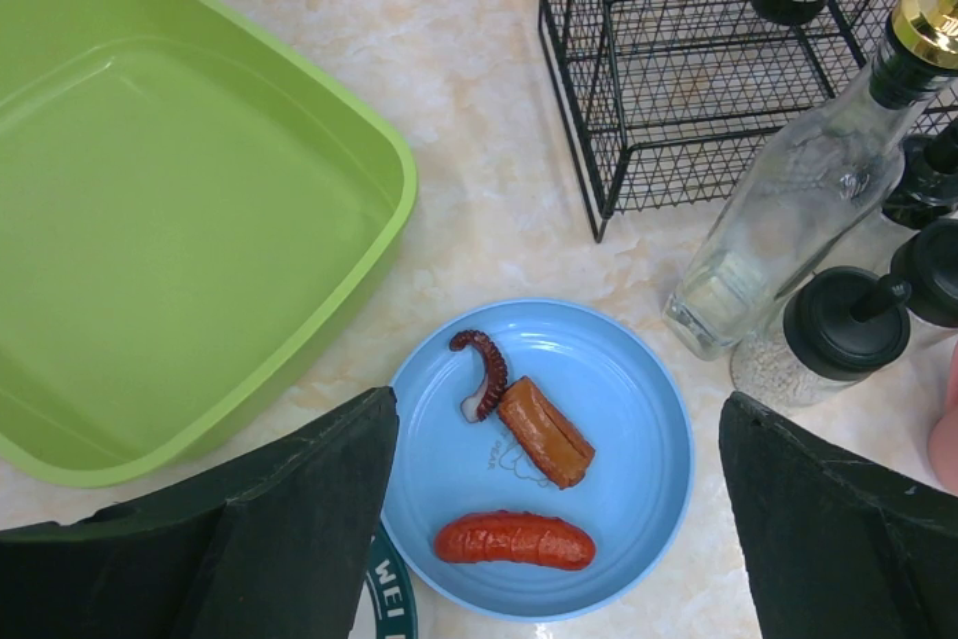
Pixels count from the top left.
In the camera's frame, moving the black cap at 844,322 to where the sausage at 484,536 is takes 19.7 cm left, 12.4 cm down and 2.6 cm forward.
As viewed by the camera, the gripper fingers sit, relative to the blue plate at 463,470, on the right.
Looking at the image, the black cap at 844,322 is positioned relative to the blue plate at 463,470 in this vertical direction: up.
